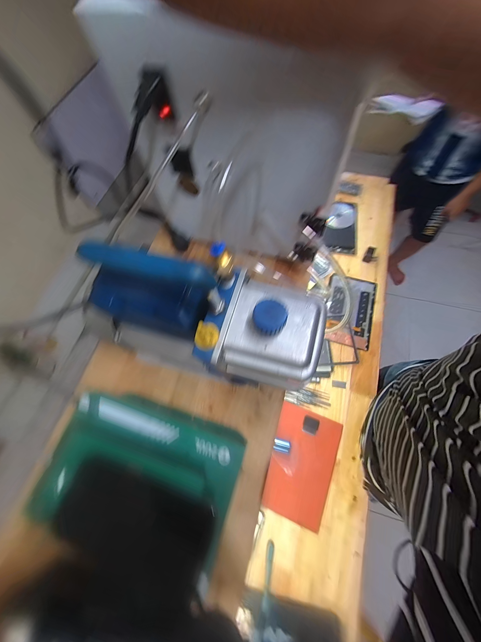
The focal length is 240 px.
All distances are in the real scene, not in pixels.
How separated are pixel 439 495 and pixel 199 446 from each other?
223 mm

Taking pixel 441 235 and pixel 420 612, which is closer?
pixel 420 612

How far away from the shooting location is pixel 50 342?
4.129 feet

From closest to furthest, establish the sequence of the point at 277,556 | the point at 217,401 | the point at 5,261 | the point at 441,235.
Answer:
1. the point at 217,401
2. the point at 277,556
3. the point at 5,261
4. the point at 441,235

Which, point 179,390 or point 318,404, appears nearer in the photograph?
point 179,390

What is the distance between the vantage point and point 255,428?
0.362 metres

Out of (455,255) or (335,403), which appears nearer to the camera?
(335,403)

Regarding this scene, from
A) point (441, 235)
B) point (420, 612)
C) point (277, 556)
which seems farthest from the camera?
point (441, 235)

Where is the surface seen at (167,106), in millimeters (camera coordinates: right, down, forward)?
(-85, -246, 278)

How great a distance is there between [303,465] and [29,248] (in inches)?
52.42

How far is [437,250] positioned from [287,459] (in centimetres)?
137.8

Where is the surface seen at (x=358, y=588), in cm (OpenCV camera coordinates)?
(23.1, 52.6, 47.5)

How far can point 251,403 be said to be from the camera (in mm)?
374

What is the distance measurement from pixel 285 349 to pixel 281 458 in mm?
435

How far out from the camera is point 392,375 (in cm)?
61.4

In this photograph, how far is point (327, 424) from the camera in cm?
60.1

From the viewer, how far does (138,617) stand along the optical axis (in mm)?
206

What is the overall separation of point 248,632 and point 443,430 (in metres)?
0.532

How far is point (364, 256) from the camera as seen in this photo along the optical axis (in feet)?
2.450

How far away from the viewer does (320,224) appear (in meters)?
0.356

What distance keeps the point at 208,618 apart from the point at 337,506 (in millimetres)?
421

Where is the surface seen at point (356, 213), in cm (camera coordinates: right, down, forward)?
(38.5, -35.4, 80.0)

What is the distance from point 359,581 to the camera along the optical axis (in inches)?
18.90
